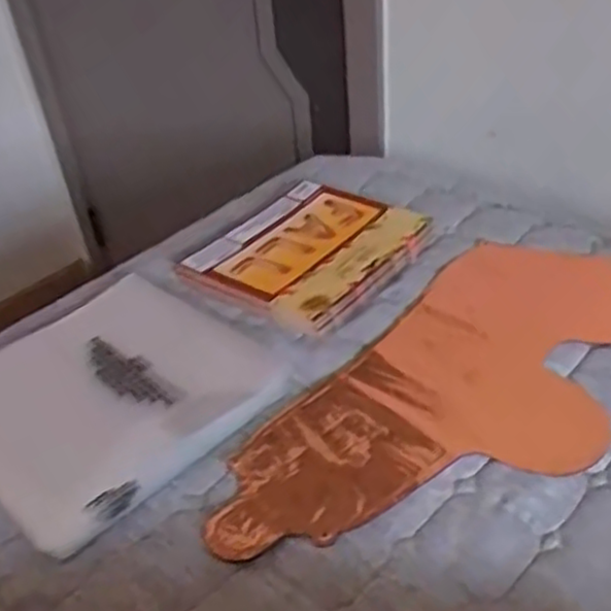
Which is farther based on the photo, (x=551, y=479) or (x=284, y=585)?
(x=551, y=479)

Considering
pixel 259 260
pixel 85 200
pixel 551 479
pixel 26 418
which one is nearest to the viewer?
pixel 551 479

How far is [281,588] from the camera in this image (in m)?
0.43

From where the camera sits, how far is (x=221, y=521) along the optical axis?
18.45 inches

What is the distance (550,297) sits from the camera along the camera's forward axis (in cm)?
66.1

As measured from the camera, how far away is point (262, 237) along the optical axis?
708 mm

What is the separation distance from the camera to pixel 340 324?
2.053 feet

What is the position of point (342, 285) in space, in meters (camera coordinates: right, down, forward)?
(0.033, -0.017, 0.643)

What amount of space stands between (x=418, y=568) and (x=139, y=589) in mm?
170

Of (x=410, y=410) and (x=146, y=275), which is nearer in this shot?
(x=410, y=410)

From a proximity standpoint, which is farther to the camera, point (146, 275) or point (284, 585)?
point (146, 275)

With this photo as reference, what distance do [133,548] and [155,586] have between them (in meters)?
0.03

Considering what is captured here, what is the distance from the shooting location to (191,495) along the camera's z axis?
0.49 m

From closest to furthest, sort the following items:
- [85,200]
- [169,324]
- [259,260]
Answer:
[169,324]
[259,260]
[85,200]

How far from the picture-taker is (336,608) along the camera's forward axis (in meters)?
0.42

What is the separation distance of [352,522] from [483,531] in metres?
0.08

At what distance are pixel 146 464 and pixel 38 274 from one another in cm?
124.9

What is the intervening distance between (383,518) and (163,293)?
0.28 meters

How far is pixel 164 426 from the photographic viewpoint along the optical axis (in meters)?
0.53

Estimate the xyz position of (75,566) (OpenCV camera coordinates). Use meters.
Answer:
(-0.142, 0.162, 0.453)

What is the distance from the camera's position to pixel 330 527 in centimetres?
45.7

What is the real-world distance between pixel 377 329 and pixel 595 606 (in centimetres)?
28.7

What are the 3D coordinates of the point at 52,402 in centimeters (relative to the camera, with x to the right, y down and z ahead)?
(-18.4, 7.1, 53.9)
